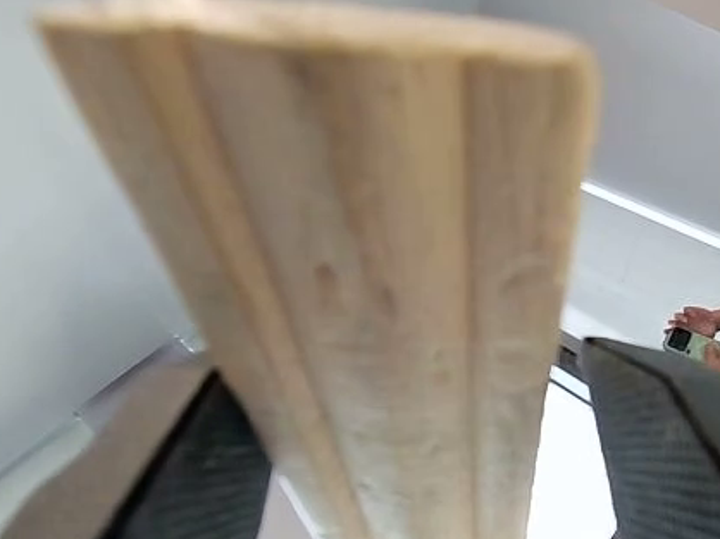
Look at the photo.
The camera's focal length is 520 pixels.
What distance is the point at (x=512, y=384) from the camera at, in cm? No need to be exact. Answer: 7 cm from the camera.
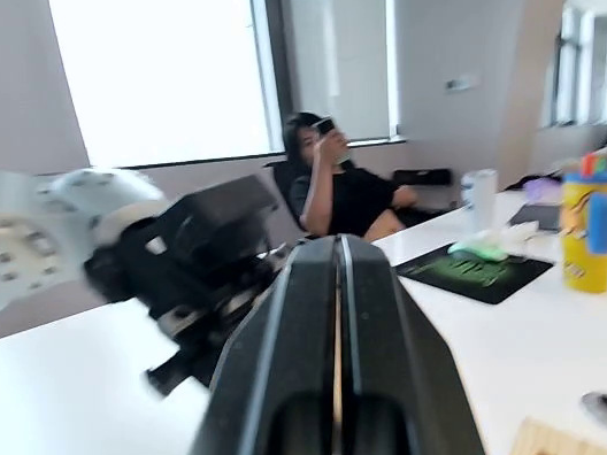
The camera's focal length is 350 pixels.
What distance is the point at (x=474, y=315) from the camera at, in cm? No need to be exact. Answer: 53 cm from the camera.
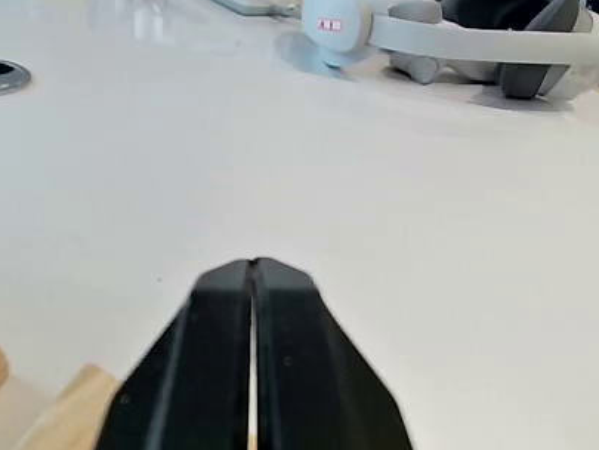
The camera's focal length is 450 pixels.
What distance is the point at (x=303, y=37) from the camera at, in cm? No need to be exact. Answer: 53 cm from the camera.
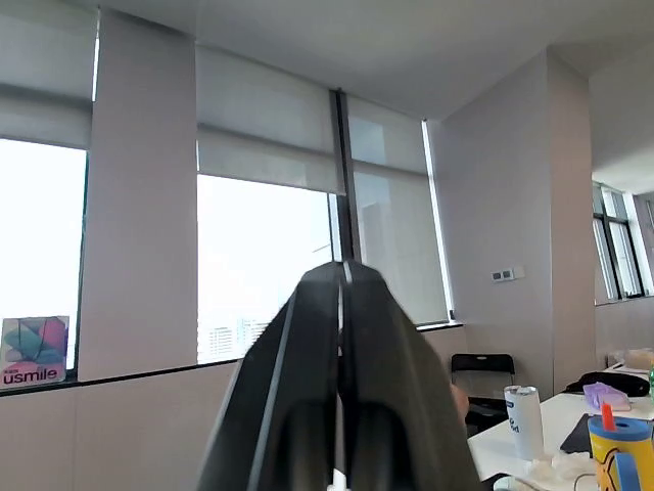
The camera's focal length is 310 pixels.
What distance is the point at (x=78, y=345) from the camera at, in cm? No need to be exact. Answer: 126 cm from the camera.
